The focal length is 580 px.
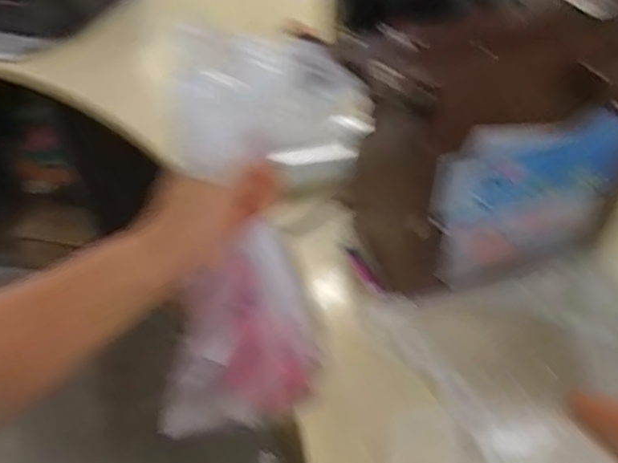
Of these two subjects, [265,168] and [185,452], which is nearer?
[265,168]

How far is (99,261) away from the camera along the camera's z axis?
399mm

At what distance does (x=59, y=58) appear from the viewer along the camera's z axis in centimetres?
124.0

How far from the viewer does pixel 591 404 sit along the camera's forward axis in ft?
2.02

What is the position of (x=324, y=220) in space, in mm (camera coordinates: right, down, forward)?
(24, -17, 870)

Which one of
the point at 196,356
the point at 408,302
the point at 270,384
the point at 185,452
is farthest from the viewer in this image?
the point at 185,452

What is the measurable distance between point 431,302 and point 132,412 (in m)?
0.88

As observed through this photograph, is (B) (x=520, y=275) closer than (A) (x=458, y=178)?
No

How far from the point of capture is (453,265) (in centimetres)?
70.9

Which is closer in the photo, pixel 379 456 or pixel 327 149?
pixel 379 456

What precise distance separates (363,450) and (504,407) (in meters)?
0.17

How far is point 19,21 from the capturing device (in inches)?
51.89

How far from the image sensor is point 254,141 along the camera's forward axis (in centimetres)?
38.0

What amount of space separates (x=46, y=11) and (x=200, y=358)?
3.915ft

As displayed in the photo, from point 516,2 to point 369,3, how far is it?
156 millimetres

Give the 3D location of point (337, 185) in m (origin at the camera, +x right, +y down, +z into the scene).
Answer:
(0.044, -0.070, 0.890)

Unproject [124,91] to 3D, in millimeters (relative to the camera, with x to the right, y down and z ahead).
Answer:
(-387, -294, 1233)

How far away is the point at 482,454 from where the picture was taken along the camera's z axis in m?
0.61

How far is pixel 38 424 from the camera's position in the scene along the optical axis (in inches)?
50.14

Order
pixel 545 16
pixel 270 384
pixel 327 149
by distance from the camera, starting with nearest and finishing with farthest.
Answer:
pixel 270 384 → pixel 545 16 → pixel 327 149

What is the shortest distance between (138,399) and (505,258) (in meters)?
0.94

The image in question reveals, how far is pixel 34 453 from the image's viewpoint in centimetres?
126.8

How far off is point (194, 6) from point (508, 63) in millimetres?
922
